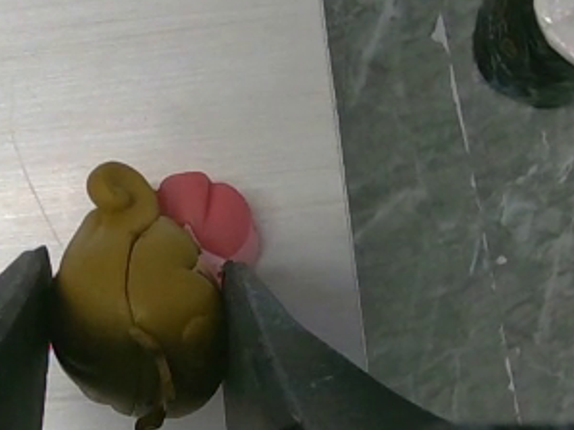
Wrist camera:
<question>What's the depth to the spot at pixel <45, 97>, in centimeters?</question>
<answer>It's about 17.8 centimeters away.</answer>
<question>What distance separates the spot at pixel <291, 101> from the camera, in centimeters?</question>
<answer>The depth is 18.3 centimeters.</answer>
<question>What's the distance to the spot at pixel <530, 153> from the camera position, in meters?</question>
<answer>The depth is 0.548 meters.</answer>
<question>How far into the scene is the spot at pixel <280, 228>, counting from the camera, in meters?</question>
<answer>Around 0.181 meters.</answer>
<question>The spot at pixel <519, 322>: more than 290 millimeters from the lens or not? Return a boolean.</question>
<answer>True</answer>
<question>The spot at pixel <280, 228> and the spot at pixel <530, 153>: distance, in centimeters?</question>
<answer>~40.6 centimeters</answer>
